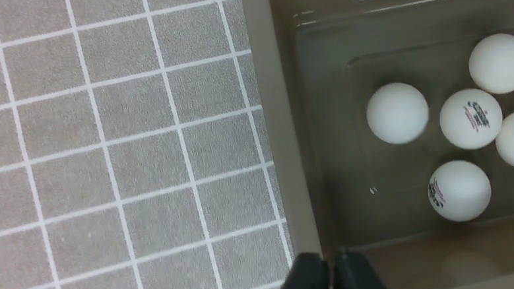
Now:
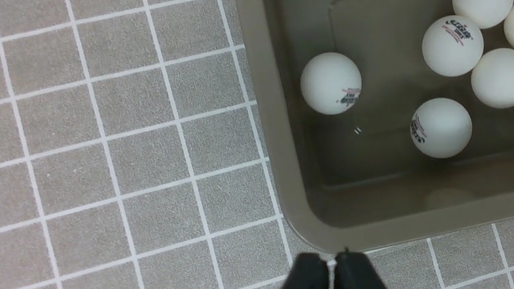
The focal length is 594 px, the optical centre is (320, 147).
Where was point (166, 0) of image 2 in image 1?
[183, 62]
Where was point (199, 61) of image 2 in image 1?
[216, 123]
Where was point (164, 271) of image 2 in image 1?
out of view
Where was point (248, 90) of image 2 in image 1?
[264, 151]
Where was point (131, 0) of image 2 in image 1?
[147, 62]
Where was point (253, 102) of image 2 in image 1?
[269, 163]
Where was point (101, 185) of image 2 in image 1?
[118, 250]
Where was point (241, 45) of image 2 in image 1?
[258, 106]
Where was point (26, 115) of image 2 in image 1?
[42, 181]
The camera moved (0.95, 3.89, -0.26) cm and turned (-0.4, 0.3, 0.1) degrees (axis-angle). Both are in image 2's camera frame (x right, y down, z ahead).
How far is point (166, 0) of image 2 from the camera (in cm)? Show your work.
Match in image 1: (183, 62)
Lens distortion: small
Corrected for the turn = (183, 62) rotated by (0.4, -0.3, -0.1) degrees = (179, 58)
Shift in y = 58 − 0 = 58 px
Pixels from centre = 58 − 147 = -89 px
Depth = (focal length × move down − pixels from centre × move ahead) / shift = (594 × 3.89 − (-89) × (-0.26)) / 58 = (2310.66 − 23.14) / 58 = 2287.52 / 58 = 39.4 cm
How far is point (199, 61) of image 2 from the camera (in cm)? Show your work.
Match in image 1: (216, 123)
Lens distortion: small
Corrected for the turn = (216, 123) rotated by (0.4, -0.3, -0.1) degrees = (213, 119)
Shift in y = 119 − 61 = 58 px
Pixels from centre = 119 − 147 = -28 px
Depth = (focal length × move down − pixels from centre × move ahead) / shift = (594 × 3.89 − (-28) × (-0.26)) / 58 = (2310.66 − 7.28) / 58 = 2303.38 / 58 = 39.7 cm
